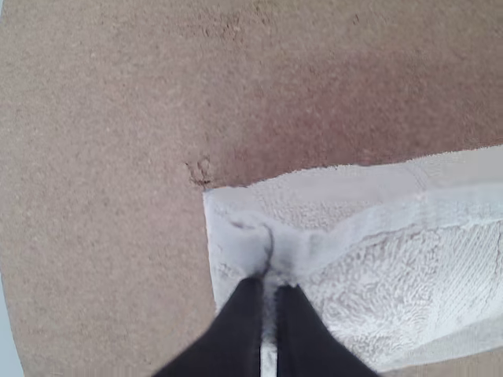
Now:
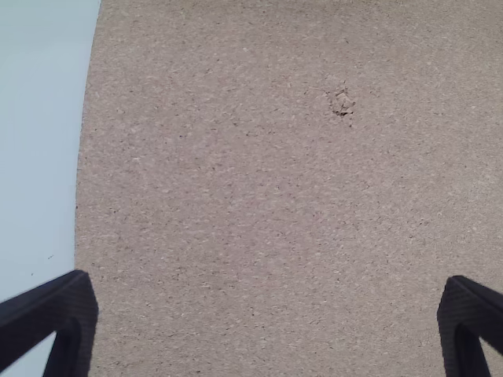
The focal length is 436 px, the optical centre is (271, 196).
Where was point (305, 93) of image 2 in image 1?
[165, 167]
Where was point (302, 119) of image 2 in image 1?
[165, 194]
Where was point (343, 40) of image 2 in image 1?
[203, 101]
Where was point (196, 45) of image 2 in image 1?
[66, 129]
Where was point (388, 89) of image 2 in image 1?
[255, 148]
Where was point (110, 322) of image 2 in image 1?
[43, 366]
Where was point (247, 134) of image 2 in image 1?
[116, 213]
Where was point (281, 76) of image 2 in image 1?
[142, 152]
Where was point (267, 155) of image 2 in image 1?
[136, 231]
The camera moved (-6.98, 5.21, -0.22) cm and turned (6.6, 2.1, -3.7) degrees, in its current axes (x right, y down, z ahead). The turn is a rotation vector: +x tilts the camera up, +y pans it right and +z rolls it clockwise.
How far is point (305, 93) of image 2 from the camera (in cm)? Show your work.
In image 1: (165, 167)
Lens distortion: small
Without the rotation = (165, 167) rotated by (-6.6, -2.1, 3.7) degrees = (149, 210)
Disparity in x = 149 - 305 = -156 px
Pixels from centre = 149 - 271 = -122 px
Depth = (focal length · move right - pixels from centre · move ahead) / disparity = (436 · (-6.98) - (-122) · (-0.22)) / (-156) = (-3043.28 - 26.84) / (-156) = -3070.12 / (-156) = 19.7 cm
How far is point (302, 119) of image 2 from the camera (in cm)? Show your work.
In image 1: (165, 194)
Lens distortion: small
Without the rotation = (165, 194) rotated by (-6.6, -2.1, 3.7) degrees = (146, 237)
Disparity in x = 146 - 302 = -156 px
Pixels from centre = 146 - 271 = -125 px
Depth = (focal length · move right - pixels from centre · move ahead) / disparity = (436 · (-6.98) - (-125) · (-0.22)) / (-156) = (-3043.28 - 27.5) / (-156) = -3070.78 / (-156) = 19.7 cm
